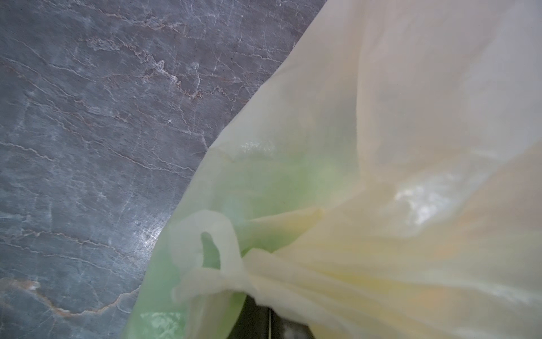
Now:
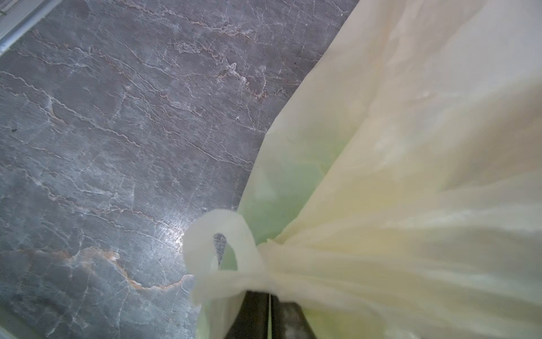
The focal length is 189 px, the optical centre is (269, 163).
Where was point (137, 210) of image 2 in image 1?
[57, 231]
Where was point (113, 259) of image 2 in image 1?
[32, 289]
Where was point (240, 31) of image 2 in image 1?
[166, 24]
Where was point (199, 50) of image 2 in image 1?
[118, 47]
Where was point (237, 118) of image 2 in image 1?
[169, 121]
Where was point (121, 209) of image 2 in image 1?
[37, 233]
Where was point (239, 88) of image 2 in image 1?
[170, 88]
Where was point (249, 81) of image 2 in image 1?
[181, 80]
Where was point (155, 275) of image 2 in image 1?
[85, 299]
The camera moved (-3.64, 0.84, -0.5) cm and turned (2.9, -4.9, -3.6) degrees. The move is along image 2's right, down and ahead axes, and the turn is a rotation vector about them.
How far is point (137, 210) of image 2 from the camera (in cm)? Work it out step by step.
Same point in image 1: (57, 231)
Lens distortion: small
With the camera's turn undone = (57, 231) rotated by (-2.9, 4.9, 3.6) degrees = (84, 223)
Disparity in x = 84 - 137 = -53 px
Pixels from centre = 84 - 269 = -185 px
Depth = (focal length * move right - pixels from centre * move ahead) / disparity = (189 * (-3.64) - (-185) * (-0.5)) / (-53) = (-687.96 - 92.5) / (-53) = -780.46 / (-53) = 14.7 cm
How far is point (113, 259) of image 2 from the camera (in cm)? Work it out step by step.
Same point in image 1: (32, 289)
Lens distortion: small, but non-square pixels can throw off triangulation
Estimated depth ~ 14.1 cm
